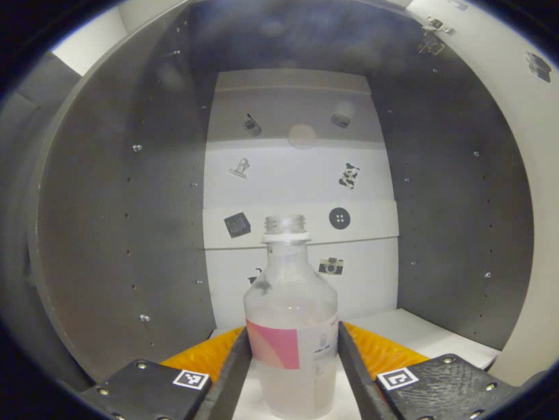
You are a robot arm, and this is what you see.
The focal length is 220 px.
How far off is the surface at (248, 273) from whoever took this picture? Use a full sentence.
The surface at (248, 273) is at a depth of 37.1 cm.
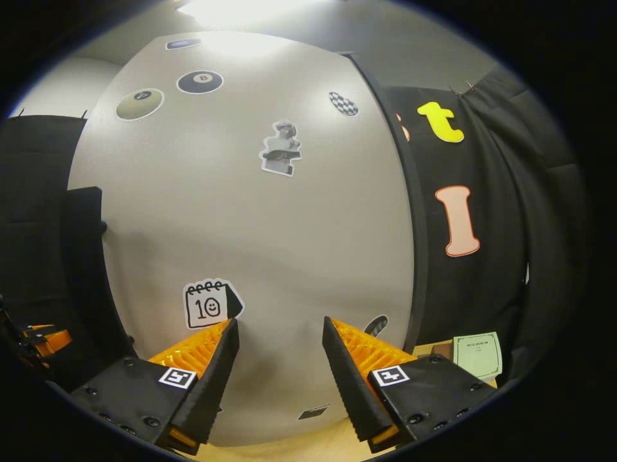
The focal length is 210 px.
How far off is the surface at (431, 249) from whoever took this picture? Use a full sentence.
The surface at (431, 249) is at a depth of 68.4 cm.
